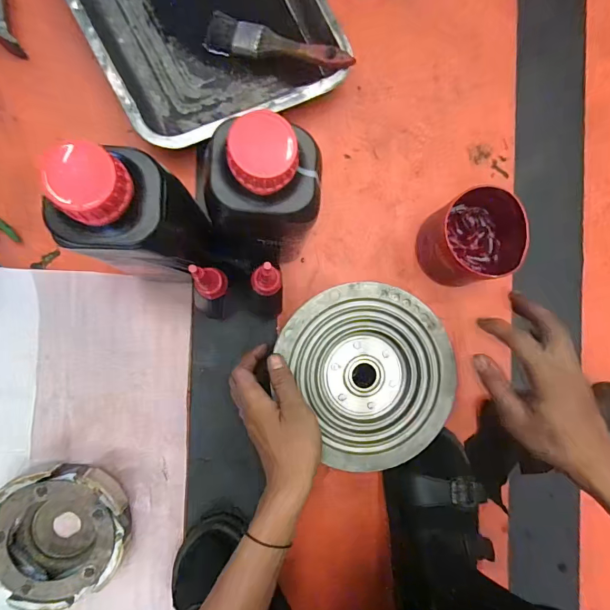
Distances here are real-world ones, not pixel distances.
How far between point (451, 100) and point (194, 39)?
12.85 inches

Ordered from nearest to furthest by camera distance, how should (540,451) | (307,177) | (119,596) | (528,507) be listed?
1. (307,177)
2. (540,451)
3. (119,596)
4. (528,507)

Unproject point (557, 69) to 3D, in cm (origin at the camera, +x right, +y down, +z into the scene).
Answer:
(33.6, -31.2, 52.4)

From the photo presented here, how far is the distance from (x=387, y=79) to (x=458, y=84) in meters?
0.10

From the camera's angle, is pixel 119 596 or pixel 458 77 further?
pixel 458 77

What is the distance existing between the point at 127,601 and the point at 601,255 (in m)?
0.74

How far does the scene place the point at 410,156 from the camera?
0.50 m

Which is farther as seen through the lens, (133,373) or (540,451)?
(133,373)

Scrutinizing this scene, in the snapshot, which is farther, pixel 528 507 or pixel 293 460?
pixel 528 507

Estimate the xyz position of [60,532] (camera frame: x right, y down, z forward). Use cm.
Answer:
(-27.1, 25.3, 42.8)

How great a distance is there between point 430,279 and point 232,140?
0.33m

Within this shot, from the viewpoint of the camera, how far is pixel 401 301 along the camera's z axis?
38.1cm

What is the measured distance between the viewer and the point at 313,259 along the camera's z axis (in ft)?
1.57

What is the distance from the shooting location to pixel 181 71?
47.5 cm

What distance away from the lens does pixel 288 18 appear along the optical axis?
0.49 m

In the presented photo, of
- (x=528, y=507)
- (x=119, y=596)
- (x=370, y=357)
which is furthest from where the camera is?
(x=528, y=507)

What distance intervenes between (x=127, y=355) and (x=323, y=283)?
0.24 metres

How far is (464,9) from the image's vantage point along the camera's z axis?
53.1 cm

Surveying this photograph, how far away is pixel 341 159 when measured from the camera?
496mm

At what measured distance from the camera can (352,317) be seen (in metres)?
0.38

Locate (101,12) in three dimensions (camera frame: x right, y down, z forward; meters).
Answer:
(-0.228, -0.326, 0.462)

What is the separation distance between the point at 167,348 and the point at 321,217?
240 millimetres

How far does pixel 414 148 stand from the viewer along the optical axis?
1.647 feet
